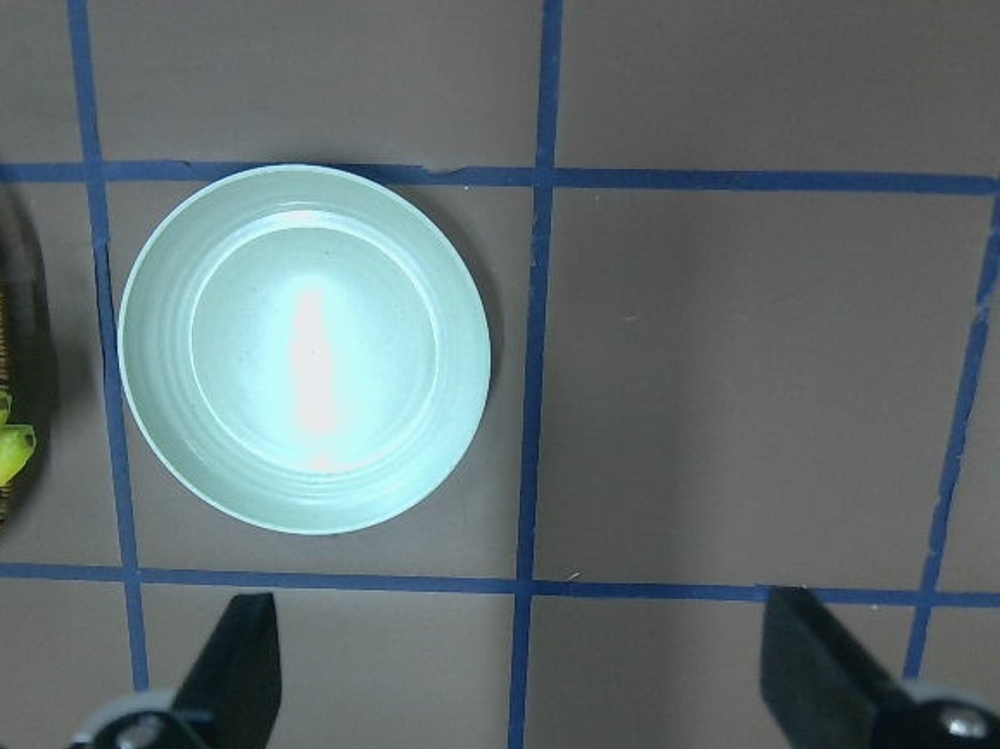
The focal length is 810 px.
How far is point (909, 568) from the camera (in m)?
0.476
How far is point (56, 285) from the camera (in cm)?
44.4
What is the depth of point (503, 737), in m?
0.517
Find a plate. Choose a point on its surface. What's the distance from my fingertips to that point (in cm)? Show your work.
Where the fingertips would meet: pixel (519, 607), depth ≈ 15.9 cm
Plate: pixel (303, 335), depth ≈ 44.2 cm
Forward = object depth - fingertip depth = 44.2 - 15.9 = 28.3 cm
Right of the fingertips ≈ -9.8 cm
Down from the fingertips ≈ -8.0 cm
Total distance = √(forward² + right² + down²) = √(28.3² + (-9.8)² + (-8.0)²) = 31.0 cm
